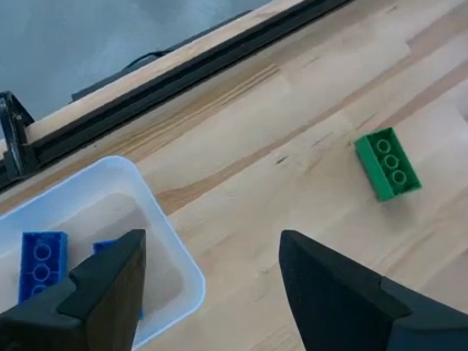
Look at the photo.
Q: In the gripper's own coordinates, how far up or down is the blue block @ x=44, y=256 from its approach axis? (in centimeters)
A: 9.9 cm down
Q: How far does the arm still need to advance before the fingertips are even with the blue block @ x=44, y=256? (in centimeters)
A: 15.9 cm
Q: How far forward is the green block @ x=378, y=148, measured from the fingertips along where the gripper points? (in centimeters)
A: 23.2 cm
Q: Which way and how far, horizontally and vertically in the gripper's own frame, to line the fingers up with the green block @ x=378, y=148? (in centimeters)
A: 17.1 cm right, 2.7 cm down
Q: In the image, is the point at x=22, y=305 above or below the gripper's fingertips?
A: below
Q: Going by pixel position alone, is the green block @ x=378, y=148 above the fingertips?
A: yes
